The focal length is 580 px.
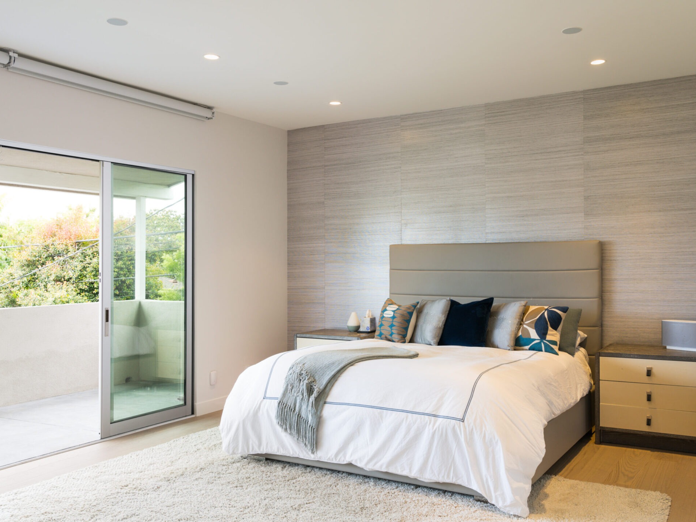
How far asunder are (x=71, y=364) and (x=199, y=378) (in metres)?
1.81

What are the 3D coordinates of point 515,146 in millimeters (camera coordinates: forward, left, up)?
(4719, -1364, 934)

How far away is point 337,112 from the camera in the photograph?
16.8ft

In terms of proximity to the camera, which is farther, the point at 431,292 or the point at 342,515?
the point at 431,292

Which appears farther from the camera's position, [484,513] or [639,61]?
[639,61]

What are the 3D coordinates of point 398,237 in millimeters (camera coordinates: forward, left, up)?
(5235, -461, 214)

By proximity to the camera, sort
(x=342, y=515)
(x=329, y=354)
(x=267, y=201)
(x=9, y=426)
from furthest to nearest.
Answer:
(x=267, y=201)
(x=9, y=426)
(x=329, y=354)
(x=342, y=515)

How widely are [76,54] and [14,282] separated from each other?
325 cm

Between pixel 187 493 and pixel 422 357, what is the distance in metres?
1.52

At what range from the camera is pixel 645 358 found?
3.81 metres

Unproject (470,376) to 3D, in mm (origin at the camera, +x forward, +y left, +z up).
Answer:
(3018, -639, -599)

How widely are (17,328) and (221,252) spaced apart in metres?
2.14

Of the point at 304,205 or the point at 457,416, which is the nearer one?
the point at 457,416

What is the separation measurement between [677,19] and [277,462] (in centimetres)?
337

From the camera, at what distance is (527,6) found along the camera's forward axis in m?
2.97

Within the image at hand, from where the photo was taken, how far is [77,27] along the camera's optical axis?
3201 millimetres

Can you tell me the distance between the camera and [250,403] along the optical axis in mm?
3416

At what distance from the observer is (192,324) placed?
4.81 m

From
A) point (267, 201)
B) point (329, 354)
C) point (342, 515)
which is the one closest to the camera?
point (342, 515)

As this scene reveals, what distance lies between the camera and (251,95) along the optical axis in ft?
15.0

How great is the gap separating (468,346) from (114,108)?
306 centimetres

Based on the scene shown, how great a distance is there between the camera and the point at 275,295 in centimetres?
568

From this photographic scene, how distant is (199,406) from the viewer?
4.83m
